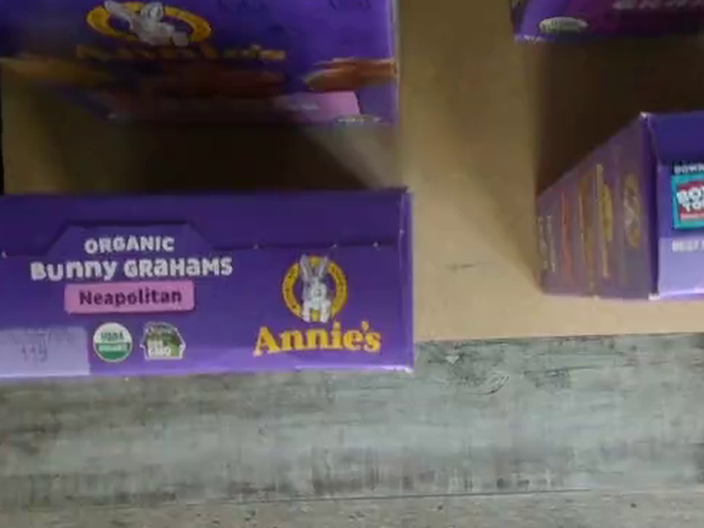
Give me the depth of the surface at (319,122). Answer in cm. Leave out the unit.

41.3

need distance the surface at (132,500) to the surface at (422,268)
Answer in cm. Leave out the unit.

21.8

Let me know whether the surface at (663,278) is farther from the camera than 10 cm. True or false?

True.

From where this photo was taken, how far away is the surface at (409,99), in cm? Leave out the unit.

41.0

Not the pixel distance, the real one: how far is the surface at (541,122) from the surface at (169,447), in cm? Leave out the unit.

26.8

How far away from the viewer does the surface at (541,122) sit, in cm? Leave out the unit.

40.2

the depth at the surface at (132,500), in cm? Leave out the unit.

48.6

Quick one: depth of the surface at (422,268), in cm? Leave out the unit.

40.7

